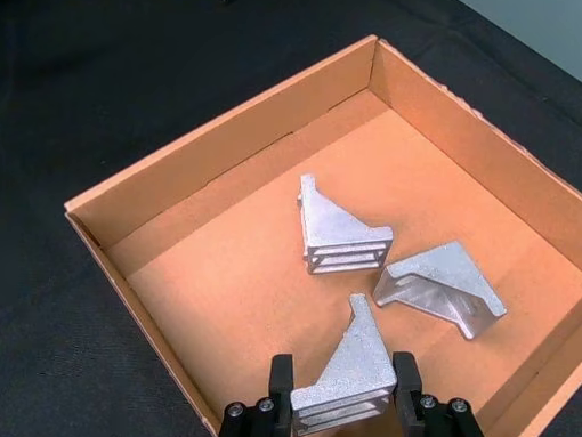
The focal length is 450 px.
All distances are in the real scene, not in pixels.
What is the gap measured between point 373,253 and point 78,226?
138 millimetres

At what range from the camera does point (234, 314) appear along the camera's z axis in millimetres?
223

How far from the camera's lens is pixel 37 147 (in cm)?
27.3

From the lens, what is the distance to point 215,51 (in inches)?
12.53

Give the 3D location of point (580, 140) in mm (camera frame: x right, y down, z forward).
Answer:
(191, -51, 286)

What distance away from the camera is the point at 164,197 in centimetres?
24.4

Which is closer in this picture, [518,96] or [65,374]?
[65,374]

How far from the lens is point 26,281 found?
0.23 m

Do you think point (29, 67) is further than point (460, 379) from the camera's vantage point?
Yes

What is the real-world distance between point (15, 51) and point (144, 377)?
0.805ft

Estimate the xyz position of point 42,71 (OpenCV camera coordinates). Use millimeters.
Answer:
(-166, -99, 304)

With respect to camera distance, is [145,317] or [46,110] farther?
[46,110]

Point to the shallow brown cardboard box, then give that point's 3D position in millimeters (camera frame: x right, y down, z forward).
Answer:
[220, 145], at (-38, -40, 245)

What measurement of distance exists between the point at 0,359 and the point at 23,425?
0.109 ft

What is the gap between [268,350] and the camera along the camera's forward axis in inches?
8.46

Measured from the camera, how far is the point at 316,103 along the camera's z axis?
0.28 meters

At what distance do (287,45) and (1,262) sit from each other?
0.741 feet

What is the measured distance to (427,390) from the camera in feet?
0.68
